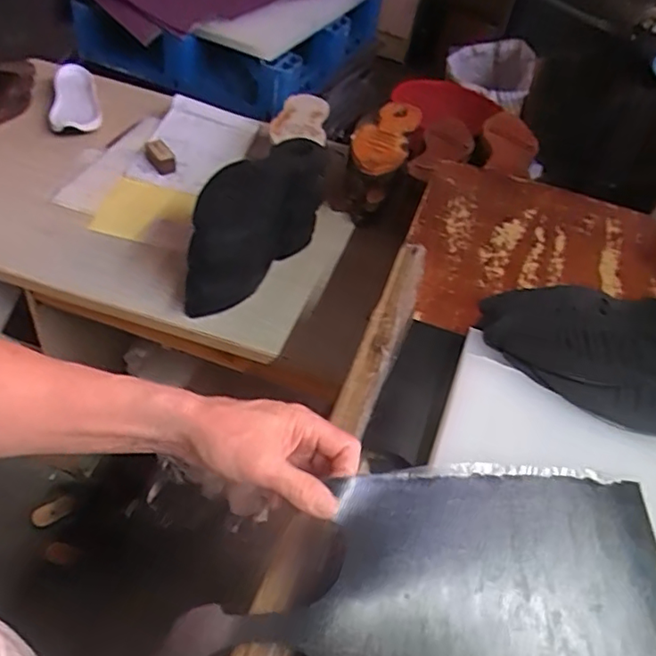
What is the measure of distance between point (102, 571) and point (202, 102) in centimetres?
108.1

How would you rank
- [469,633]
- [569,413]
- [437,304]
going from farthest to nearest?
[437,304] → [569,413] → [469,633]

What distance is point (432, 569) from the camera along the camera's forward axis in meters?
0.41

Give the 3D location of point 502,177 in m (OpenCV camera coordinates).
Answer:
(0.298, -0.257, 0.990)

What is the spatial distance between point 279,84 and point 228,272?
2.884ft

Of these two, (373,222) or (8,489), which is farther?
(8,489)

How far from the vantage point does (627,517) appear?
0.46 metres

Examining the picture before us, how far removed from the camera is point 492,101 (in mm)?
2278

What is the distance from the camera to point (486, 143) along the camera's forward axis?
1.18 meters

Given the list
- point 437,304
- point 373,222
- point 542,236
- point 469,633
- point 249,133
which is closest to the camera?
point 469,633

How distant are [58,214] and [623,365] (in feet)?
3.05

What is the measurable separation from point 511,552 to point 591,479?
0.09 meters

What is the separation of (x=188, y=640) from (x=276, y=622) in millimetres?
71

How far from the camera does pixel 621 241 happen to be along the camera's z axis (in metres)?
0.86

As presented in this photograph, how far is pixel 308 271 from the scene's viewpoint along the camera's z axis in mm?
1043

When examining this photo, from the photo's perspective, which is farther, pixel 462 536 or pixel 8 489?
pixel 8 489

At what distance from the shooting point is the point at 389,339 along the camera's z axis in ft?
2.09

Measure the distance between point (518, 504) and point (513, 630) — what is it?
0.286 feet

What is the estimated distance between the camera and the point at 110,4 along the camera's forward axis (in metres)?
1.44

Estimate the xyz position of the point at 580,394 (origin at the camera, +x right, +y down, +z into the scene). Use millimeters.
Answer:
(249, 65, 570)

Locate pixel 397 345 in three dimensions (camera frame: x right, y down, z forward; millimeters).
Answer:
(77, 19, 645)

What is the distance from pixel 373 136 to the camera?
1108 mm

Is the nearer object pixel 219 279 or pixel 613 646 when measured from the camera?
pixel 613 646
